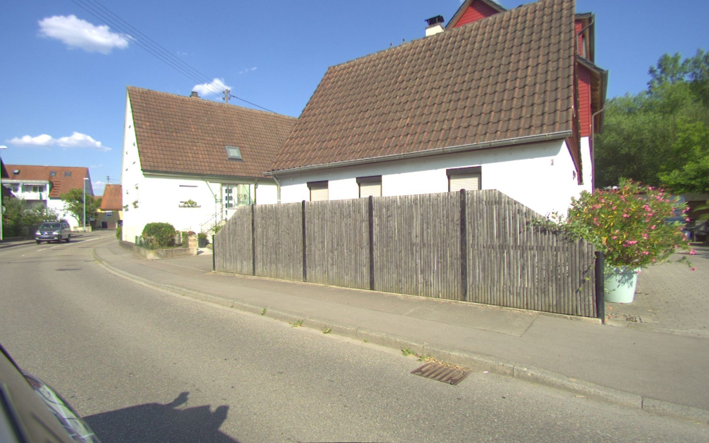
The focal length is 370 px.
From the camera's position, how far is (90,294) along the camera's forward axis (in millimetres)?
9446

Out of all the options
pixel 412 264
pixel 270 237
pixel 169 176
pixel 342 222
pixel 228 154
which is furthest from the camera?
pixel 228 154

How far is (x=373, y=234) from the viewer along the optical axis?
7229mm

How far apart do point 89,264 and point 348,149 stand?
16.6m

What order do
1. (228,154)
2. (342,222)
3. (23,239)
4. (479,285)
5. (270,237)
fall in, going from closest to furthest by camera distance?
(479,285)
(342,222)
(270,237)
(228,154)
(23,239)

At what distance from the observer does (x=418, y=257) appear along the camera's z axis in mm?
6629

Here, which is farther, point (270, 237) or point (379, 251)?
point (270, 237)

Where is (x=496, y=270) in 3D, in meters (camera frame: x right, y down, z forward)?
(2.33, 0.78, 5.82)

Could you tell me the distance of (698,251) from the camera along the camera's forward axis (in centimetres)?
566

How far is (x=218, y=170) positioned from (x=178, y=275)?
12.0 meters

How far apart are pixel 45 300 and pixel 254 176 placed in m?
16.0

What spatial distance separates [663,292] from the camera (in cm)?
766

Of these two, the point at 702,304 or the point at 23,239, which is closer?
the point at 702,304

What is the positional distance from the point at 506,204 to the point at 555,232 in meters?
0.79

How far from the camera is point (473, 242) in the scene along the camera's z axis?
5.99 meters

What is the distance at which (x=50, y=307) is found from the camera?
782cm

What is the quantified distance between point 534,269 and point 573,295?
1.95 feet

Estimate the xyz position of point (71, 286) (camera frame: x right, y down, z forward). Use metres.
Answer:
(-8.35, 1.93, 11.07)

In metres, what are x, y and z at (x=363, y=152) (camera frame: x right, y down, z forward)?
(0.38, -1.68, 9.36)

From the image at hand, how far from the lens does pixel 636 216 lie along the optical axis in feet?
21.2

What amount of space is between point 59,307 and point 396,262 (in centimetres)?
716

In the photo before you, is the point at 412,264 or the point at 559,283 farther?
the point at 412,264

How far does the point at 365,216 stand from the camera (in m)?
7.34
